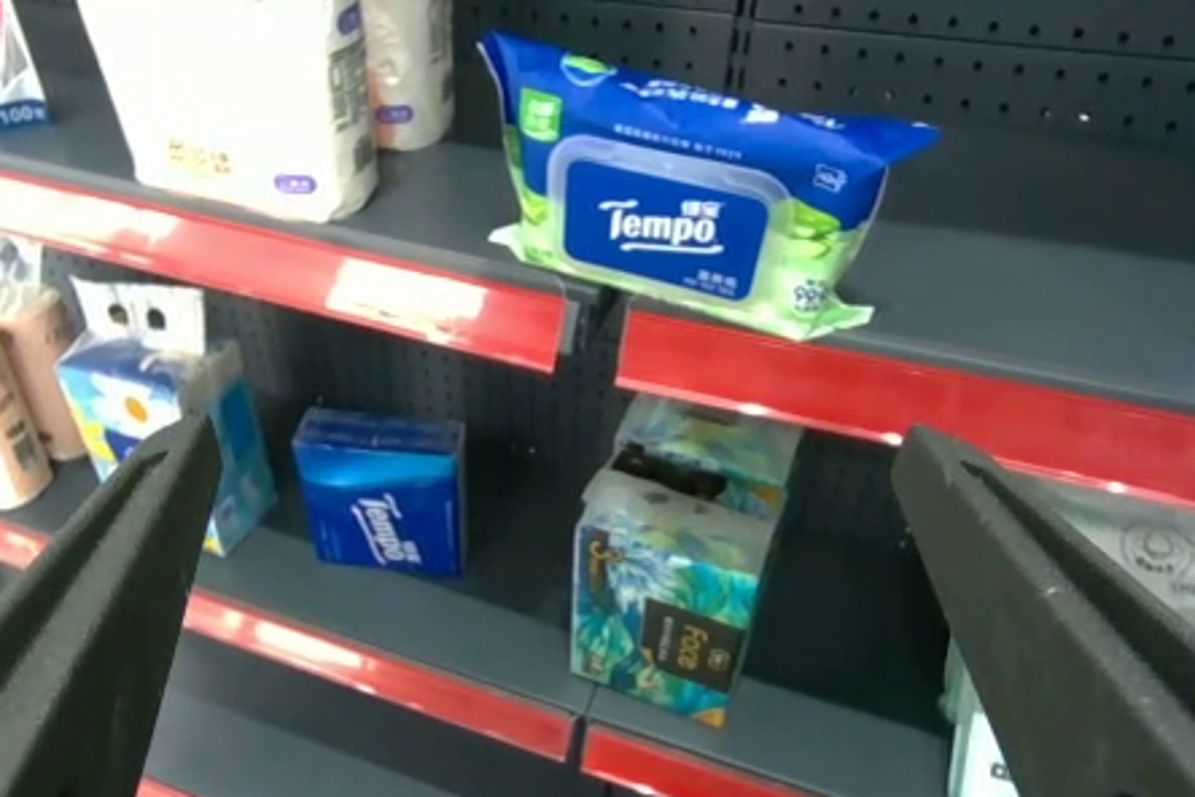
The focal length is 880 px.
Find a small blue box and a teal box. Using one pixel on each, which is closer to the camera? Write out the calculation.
Small blue box: pixel (378, 491), depth ≈ 80.1 cm
Teal box: pixel (676, 569), depth ≈ 61.7 cm
Comparison: 61.7 < 80.1
Closer: teal box
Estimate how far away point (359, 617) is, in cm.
83.8
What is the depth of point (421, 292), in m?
0.483
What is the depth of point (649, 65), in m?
0.669
